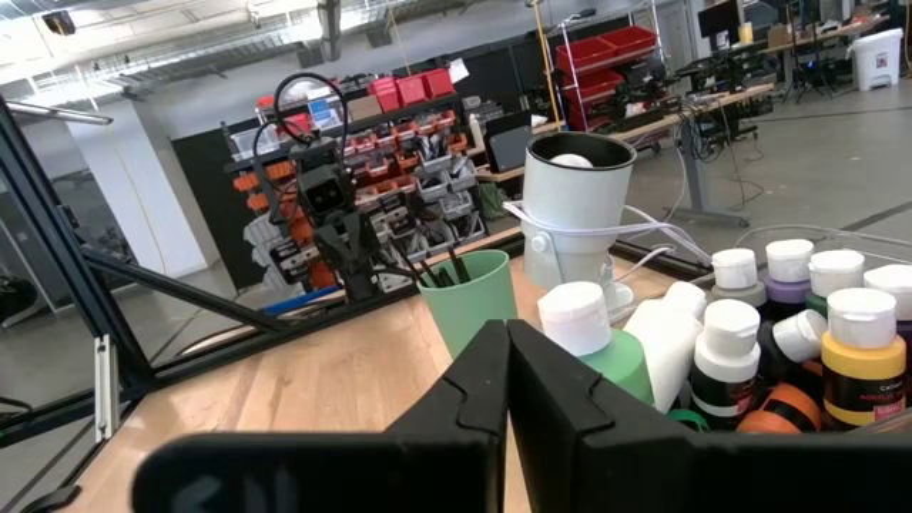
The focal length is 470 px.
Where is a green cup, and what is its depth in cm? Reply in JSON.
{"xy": [476, 301], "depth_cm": 38.9}
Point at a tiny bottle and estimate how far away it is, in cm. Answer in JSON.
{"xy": [727, 355], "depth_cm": 26.8}
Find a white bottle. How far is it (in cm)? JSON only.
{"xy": [663, 322], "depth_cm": 30.2}
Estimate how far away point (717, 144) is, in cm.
308.6
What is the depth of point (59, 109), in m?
3.904
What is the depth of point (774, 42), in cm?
521.6
